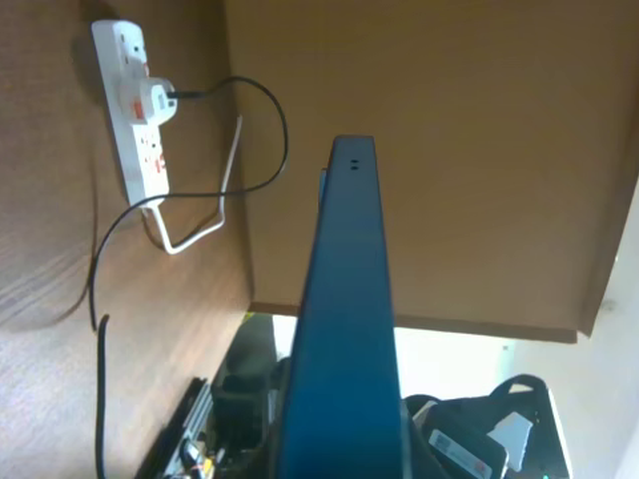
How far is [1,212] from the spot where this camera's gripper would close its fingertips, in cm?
38.3

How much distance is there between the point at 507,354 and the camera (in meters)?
2.62

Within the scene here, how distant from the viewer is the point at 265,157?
0.93 m

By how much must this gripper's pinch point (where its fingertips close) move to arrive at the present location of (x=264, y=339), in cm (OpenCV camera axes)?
(-36.3, 62.9, 279.3)

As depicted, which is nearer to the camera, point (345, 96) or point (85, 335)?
point (85, 335)

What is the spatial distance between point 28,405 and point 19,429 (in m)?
0.02

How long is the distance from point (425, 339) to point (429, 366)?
7.88 inches

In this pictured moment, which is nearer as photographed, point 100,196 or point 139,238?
point 100,196

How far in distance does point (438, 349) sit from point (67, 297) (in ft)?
7.82

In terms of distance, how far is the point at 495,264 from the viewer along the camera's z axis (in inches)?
36.47

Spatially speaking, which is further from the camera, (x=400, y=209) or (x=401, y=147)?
(x=400, y=209)

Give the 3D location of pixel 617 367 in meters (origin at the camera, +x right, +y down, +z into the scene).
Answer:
(1.868, 0.808, 2.544)

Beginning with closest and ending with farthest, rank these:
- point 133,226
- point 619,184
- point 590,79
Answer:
point 133,226 < point 590,79 < point 619,184

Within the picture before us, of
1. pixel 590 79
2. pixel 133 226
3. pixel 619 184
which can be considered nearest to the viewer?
pixel 133 226

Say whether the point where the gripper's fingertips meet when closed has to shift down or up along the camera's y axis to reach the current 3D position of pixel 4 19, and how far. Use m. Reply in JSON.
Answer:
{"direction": "up", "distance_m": 0.210}

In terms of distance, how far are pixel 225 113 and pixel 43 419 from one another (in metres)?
0.59

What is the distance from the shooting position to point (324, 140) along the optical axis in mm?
883

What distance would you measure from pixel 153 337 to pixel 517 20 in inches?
31.05

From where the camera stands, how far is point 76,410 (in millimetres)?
463

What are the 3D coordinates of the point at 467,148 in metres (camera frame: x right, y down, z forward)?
(0.296, -0.181, 0.836)

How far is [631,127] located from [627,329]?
2.22m

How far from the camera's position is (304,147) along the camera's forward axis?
2.944ft

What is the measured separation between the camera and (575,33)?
0.73m

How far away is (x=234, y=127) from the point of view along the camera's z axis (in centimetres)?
88.9

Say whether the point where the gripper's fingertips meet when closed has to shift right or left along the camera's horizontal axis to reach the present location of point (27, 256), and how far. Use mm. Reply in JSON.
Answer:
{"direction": "left", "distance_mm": 260}

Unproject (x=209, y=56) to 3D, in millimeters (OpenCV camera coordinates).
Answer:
(-186, -314, 755)

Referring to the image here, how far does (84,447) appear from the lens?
47.7 centimetres
